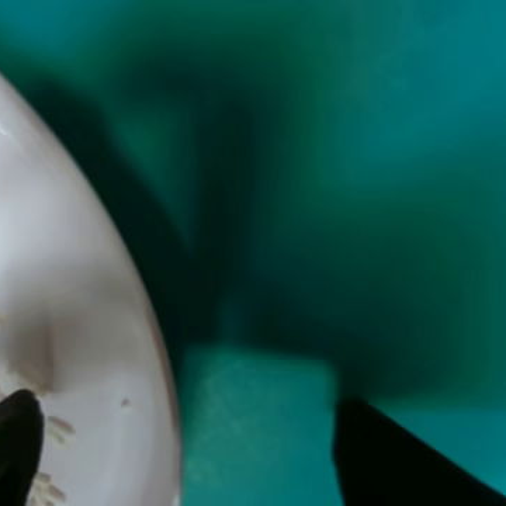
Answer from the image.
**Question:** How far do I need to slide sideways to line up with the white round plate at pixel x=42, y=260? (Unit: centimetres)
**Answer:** 2.9 cm to the left.

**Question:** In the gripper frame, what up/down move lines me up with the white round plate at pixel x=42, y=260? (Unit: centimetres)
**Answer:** 3.0 cm up.

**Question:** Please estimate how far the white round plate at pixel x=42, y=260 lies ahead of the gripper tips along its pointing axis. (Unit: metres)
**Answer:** 0.012 m.

